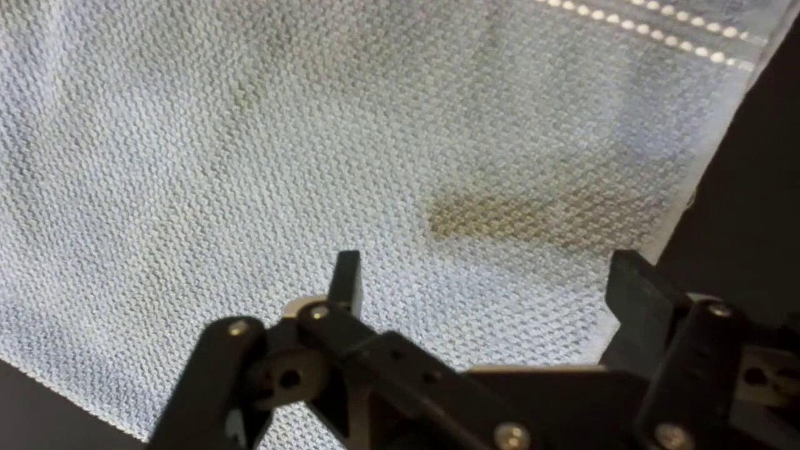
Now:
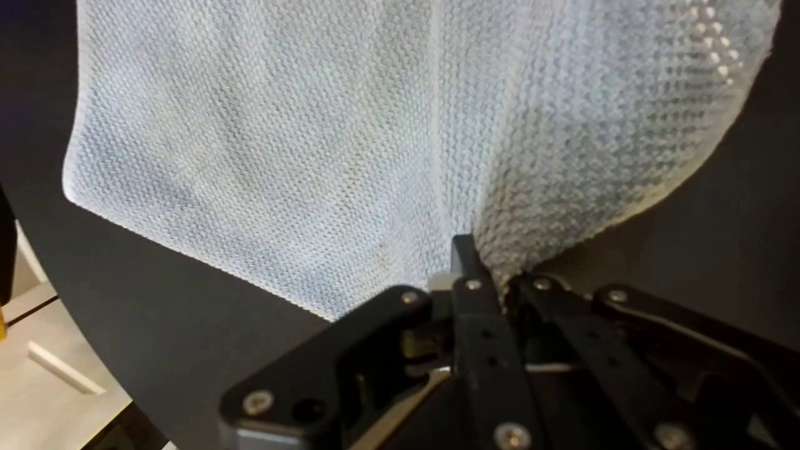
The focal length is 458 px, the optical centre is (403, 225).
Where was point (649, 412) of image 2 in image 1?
on the gripper
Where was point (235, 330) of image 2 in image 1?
out of view
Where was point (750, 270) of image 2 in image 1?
out of view
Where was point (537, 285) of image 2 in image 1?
on the gripper
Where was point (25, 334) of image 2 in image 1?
out of view
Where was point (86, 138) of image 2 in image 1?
out of view
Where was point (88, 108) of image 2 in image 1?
out of view
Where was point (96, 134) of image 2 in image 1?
out of view
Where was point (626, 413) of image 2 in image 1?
on the gripper
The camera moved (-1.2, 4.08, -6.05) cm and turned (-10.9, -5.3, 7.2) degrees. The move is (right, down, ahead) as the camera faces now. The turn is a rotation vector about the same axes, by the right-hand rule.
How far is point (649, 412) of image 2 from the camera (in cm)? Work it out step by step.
Match in image 1: it moves with the camera, so can't triangulate
Estimated depth ≈ 7.5 cm
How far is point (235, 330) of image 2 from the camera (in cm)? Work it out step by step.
Match in image 1: out of view, so can't triangulate
Estimated depth ≈ 39.7 cm
